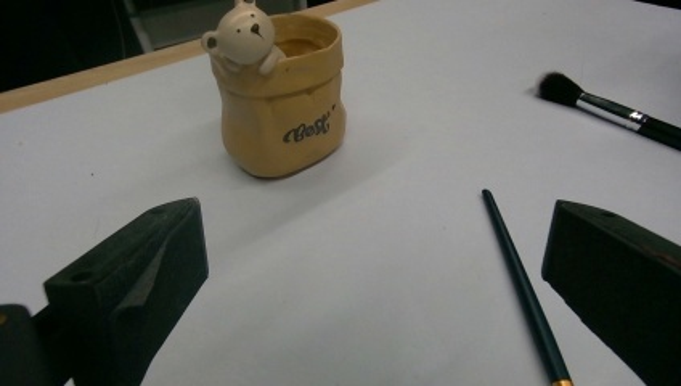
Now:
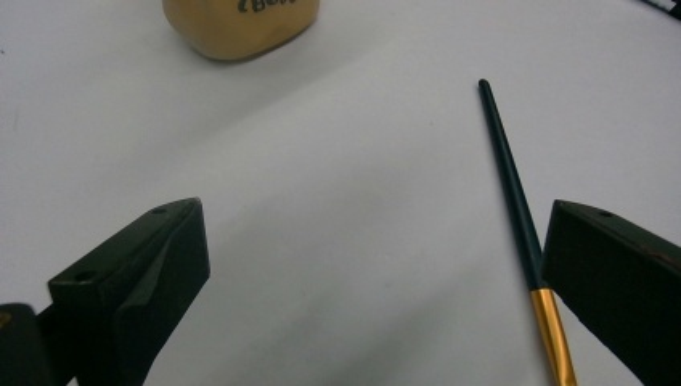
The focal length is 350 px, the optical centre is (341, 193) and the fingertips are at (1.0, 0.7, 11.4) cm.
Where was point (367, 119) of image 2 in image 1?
[387, 225]
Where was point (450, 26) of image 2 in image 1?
[454, 146]
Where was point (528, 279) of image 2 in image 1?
[548, 371]
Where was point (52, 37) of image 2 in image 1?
[131, 161]
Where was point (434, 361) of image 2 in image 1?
out of view
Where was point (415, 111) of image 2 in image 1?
[429, 218]
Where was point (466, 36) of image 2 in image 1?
[469, 154]
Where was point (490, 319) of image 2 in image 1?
out of view
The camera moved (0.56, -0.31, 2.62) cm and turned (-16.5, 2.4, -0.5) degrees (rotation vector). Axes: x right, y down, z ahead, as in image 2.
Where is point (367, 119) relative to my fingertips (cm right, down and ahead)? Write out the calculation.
Same point in image 1: (387, 225)
Lens distortion: small
Without the rotation = (387, 225) rotated by (16.5, -2.4, 0.5) degrees = (373, 124)
Shift in x = 373 − 367 = 6 px, too small to triangulate
Depth ≈ 17.3 cm
Right of the camera = (x − centre x) × depth / focal length = (367 − 341) × 17.3 / 350 = 1.3 cm
Down from the camera = (y − centre y) × depth / focal length = (119 − 193) × 17.3 / 350 = -3.7 cm
Offset = (right, down, depth) − fingertips = (1.3, -3.7, 17.3) − (1.0, 0.7, 11.4) = (0.3, -4.4, 5.9) cm
If I closed now, would that point be between the fingertips? no
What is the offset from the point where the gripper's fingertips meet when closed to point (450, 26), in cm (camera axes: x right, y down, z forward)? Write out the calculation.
Same point in image 1: (454, 146)
Lens distortion: small, but there's too little parallax to triangulate reliably
Depth ≈ 20.8 cm
Right of the camera = (x − centre x) × depth / focal length = (450 − 341) × 20.8 / 350 = 6.5 cm
Down from the camera = (y − centre y) × depth / focal length = (26 − 193) × 20.8 / 350 = -9.9 cm
Offset = (right, down, depth) − fingertips = (6.5, -9.9, 20.8) − (1.0, 0.7, 11.4) = (5.5, -10.6, 9.4) cm
If I closed now, would that point be between the fingertips? no
